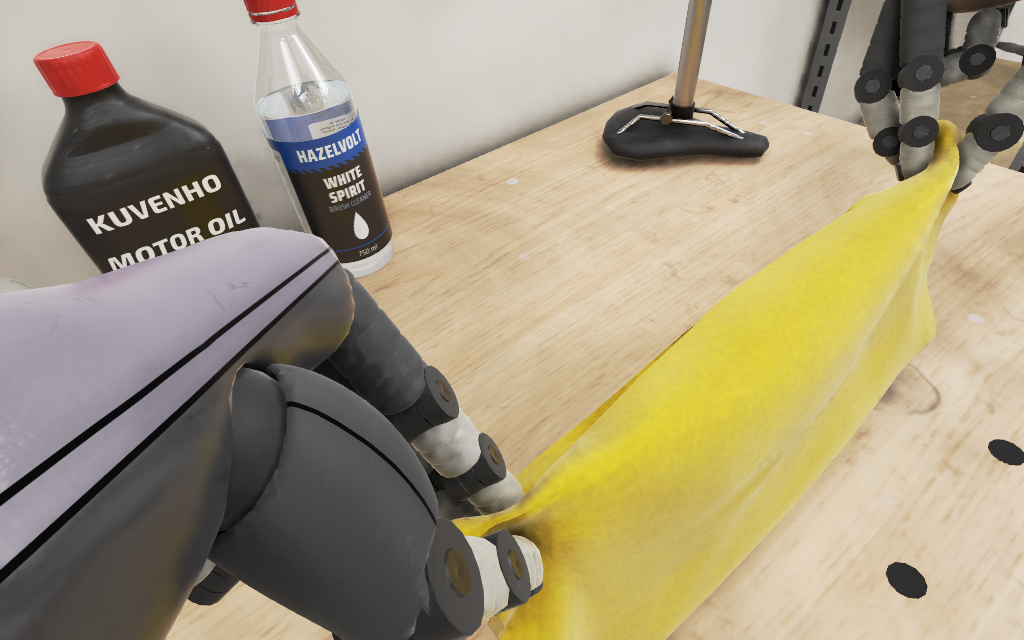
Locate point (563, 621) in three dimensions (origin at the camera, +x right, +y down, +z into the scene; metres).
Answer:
(0.016, 0.092, 0.168)

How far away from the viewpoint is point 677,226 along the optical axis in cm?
53.6

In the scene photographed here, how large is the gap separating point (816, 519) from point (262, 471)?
0.336 meters

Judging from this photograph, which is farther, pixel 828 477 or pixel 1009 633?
pixel 828 477

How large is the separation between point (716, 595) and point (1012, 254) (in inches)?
16.23

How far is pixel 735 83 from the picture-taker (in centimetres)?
95.1

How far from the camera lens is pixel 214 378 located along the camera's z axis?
66mm

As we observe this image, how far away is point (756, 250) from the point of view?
499 mm

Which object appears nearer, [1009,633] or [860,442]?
[1009,633]

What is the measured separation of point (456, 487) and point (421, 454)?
1.3cm

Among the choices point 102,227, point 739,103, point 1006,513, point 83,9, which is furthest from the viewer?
point 739,103

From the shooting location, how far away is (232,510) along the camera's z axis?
0.069 metres

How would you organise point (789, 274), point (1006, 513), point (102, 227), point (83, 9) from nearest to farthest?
point (789, 274) → point (1006, 513) → point (102, 227) → point (83, 9)

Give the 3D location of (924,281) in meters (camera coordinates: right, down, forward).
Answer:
(0.234, -0.022, 0.311)

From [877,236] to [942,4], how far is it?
0.372ft

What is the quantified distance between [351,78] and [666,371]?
0.495m

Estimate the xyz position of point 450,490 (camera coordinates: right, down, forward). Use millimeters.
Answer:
(-17, 47, 150)

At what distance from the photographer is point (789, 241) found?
1.654 feet

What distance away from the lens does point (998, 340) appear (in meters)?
0.399

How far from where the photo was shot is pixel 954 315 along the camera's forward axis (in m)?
0.421

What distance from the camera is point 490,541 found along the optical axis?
12.8cm

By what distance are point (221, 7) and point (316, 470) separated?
20.60 inches

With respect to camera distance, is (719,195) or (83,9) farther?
(719,195)
